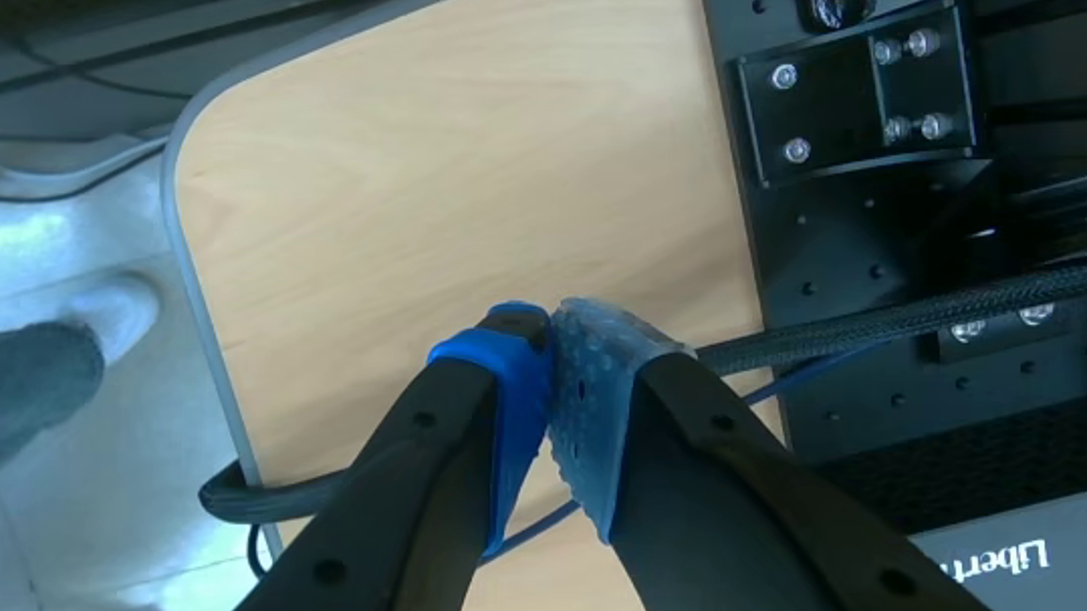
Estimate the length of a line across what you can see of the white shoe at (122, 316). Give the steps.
Actual size ≈ 9.1 cm
Opposite edges: (95, 286), (141, 337)
Apparent size = √((141 - 95)² + (337 - 286)²) = 69 px
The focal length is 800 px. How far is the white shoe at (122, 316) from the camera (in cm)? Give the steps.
Distance from the camera = focal length · actual size / apparent size = 800 · 9.1 / 69 = 105.5 cm
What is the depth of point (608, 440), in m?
0.114
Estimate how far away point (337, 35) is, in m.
0.325
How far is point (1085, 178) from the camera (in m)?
0.269
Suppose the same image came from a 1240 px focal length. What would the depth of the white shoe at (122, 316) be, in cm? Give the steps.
Distance from the camera = focal length · actual size / apparent size = 1240 · 9.1 / 69 = 163.5 cm
